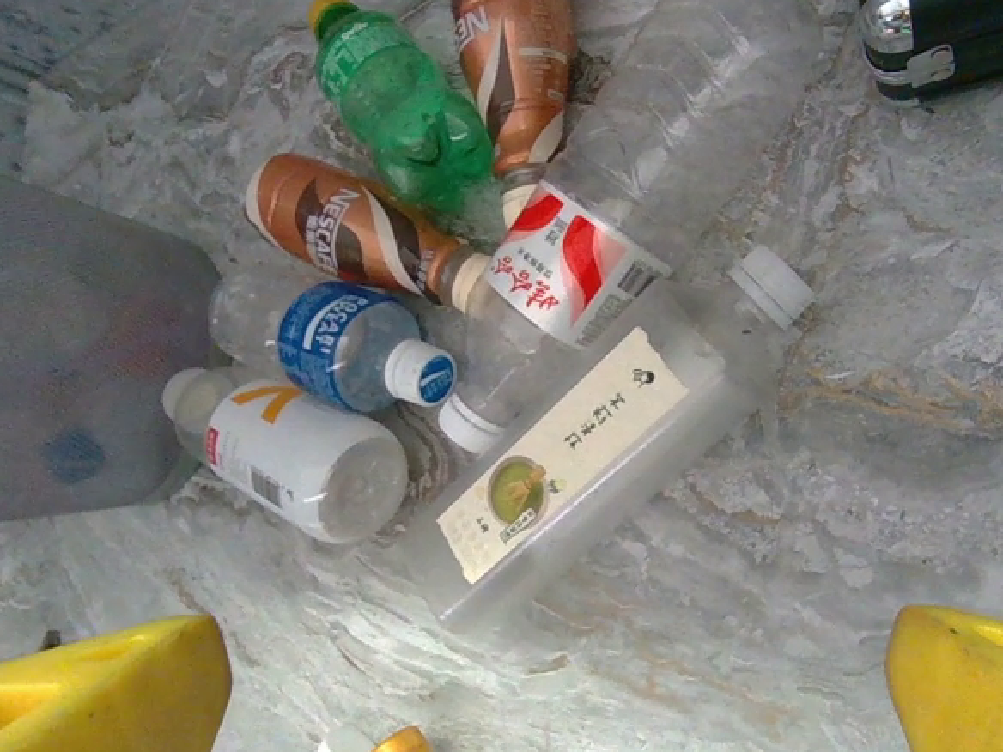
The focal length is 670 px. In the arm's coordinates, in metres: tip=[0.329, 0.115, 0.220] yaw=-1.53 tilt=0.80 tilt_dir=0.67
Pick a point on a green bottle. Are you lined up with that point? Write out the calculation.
Green bottle: at (425, 136)
Where the gripper would land, going straight down: (823, 551)
Offset right in the picture ~ -0.157 m
Offset up in the picture ~ 0.200 m
Picture right, in the arm's axes = (cos(yaw), sin(yaw)) = (cos(-1.53), sin(-1.53)) = (0.041, -0.999)
Picture up, in the arm's axes = (-sin(yaw), cos(yaw)) = (0.999, 0.041)
Move = offset right * picture right + offset up * picture up = -0.157 * (0.041, -0.999) + 0.200 * (0.999, 0.041) = (0.193, 0.165) m
Goal = tip + move = (0.329, 0.115) + (0.193, 0.165) = (0.522, 0.280) m
Distance to move = sqrt(0.193**2 + 0.165**2) = 0.254 m
Lined up (within 0.02 m)? 0.254 >= 0.02, so no
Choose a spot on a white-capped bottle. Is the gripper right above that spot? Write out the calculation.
White-capped bottle: at (327, 467)
Where the gripper would land, going straight down: (823, 551)
Offset right in the picture ~ -0.212 m
Offset up in the picture ~ 0.040 m
Picture right, in the arm's axes = (cos(yaw), sin(yaw)) = (cos(-1.53), sin(-1.53)) = (0.041, -0.999)
Picture up, in the arm's axes = (-sin(yaw), cos(yaw)) = (0.999, 0.041)
Move = offset right * picture right + offset up * picture up = -0.212 * (0.041, -0.999) + 0.040 * (0.999, 0.041) = (0.031, 0.213) m
Goal = tip + move = (0.329, 0.115) + (0.031, 0.213) = (0.360, 0.328) m
Distance to move = sqrt(0.031**2 + 0.213**2) = 0.215 m
Lined up (within 0.02 m)? 0.215 >= 0.02, so no
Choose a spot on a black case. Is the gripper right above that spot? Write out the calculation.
Black case: at (936, 33)
Where the gripper would land, going straight down: (823, 551)
Offset right in the picture ~ 0.059 m
Offset up in the picture ~ 0.166 m
Picture right, in the arm's axes = (cos(yaw), sin(yaw)) = (cos(-1.53), sin(-1.53)) = (0.041, -0.999)
Picture up, in the arm's axes = (-sin(yaw), cos(yaw)) = (0.999, 0.041)
Move = offset right * picture right + offset up * picture up = 0.059 * (0.041, -0.999) + 0.166 * (0.999, 0.041) = (0.168, -0.052) m
Goal = tip + move = (0.329, 0.115) + (0.168, -0.052) = (0.497, 0.063) m
Distance to move = sqrt(0.168**2 + (-0.052)**2) = 0.176 m
Lined up (within 0.02 m)? 0.176 >= 0.02, so no
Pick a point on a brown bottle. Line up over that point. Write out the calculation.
Brown bottle: at (334, 218)
Where the gripper would land, going straight down: (823, 551)
Offset right in the picture ~ -0.214 m
Offset up in the picture ~ 0.169 m
Picture right, in the arm's axes = (cos(yaw), sin(yaw)) = (cos(-1.53), sin(-1.53)) = (0.041, -0.999)
Picture up, in the arm's axes = (-sin(yaw), cos(yaw)) = (0.999, 0.041)
Move = offset right * picture right + offset up * picture up = -0.214 * (0.041, -0.999) + 0.169 * (0.999, 0.041) = (0.160, 0.221) m
Goal = tip + move = (0.329, 0.115) + (0.160, 0.221) = (0.489, 0.336) m
Distance to move = sqrt(0.160**2 + 0.221**2) = 0.273 m
Lined up before the move (within 0.02 m)? 0.273 >= 0.02, so no
